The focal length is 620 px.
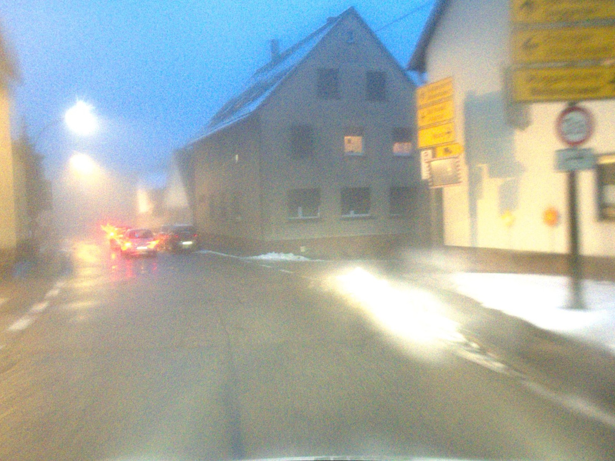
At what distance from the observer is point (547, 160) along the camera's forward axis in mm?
14017

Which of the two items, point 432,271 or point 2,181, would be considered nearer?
point 432,271

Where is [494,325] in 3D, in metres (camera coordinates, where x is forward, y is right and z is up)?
(8.72, 2.65, -1.29)

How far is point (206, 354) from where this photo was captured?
25.3 feet

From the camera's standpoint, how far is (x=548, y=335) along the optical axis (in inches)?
324

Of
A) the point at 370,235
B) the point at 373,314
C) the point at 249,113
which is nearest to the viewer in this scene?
the point at 373,314

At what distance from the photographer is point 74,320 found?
1066cm

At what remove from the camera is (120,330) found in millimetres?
9499

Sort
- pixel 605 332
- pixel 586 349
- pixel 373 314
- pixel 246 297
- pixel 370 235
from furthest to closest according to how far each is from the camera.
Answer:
pixel 370 235 > pixel 246 297 > pixel 373 314 > pixel 605 332 > pixel 586 349

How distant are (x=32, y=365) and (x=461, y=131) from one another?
1272 centimetres

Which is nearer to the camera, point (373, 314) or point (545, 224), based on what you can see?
point (373, 314)

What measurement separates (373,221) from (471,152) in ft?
52.1

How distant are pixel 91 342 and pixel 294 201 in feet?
73.8

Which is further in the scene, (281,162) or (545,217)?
(281,162)

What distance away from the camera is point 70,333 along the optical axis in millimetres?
9345

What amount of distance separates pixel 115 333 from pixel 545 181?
1001cm

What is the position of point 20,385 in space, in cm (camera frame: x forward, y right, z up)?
(640, -290, -150)

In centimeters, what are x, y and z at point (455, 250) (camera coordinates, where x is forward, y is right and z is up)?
(1726, 415, -53)

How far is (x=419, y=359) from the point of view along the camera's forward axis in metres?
7.29

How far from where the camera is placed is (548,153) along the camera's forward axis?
1401 centimetres

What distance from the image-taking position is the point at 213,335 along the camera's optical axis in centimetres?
904

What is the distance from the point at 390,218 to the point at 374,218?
913 mm

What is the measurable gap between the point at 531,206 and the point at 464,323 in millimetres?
6410
